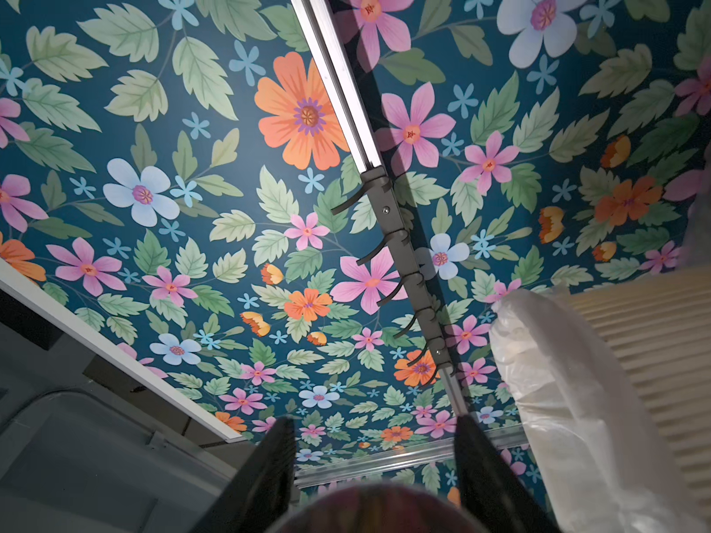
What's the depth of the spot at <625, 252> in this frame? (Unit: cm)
44.5 centimeters
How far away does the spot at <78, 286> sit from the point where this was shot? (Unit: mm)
491 millimeters
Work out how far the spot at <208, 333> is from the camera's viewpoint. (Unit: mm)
563 millimeters
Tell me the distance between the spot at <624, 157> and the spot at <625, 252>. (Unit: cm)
15.8 centimeters
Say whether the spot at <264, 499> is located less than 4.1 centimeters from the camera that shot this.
No
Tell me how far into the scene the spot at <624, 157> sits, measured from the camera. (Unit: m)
0.361 meters
